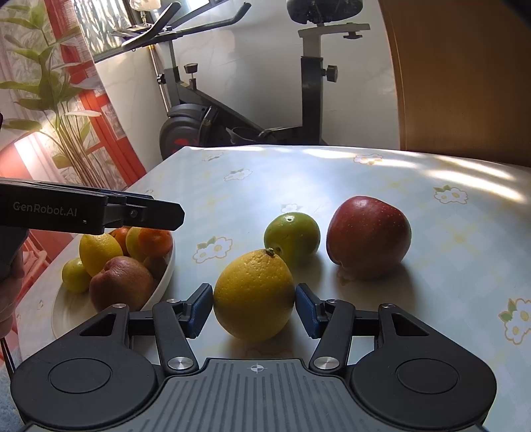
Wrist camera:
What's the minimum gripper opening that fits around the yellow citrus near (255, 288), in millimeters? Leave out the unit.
47
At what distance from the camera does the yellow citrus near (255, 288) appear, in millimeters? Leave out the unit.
126
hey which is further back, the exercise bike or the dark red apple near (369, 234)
exercise bike
